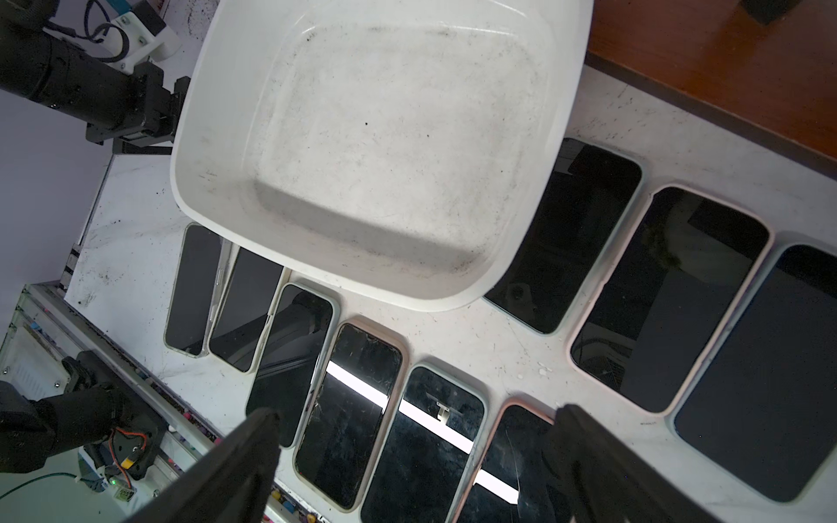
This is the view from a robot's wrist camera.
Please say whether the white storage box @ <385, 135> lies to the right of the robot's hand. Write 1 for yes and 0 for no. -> 0
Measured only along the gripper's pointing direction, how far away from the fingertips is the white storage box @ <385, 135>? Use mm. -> 269
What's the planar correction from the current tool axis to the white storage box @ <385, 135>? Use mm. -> 33 left, 55 up
